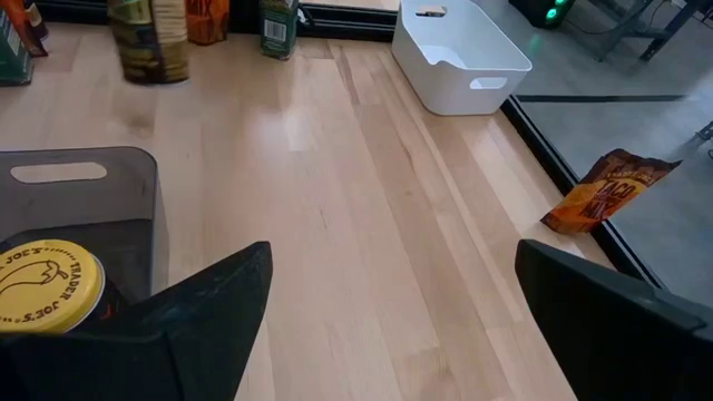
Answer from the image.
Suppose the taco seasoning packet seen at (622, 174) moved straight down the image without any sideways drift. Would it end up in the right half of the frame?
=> Yes.
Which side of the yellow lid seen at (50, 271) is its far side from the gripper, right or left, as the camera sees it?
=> Left.
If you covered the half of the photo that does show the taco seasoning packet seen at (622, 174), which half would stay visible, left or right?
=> Left.
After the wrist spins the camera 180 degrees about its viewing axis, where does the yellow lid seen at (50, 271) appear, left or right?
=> Right.
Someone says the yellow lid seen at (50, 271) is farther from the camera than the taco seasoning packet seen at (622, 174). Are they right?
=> No.
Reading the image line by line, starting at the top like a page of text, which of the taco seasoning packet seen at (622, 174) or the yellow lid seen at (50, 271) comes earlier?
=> The taco seasoning packet.
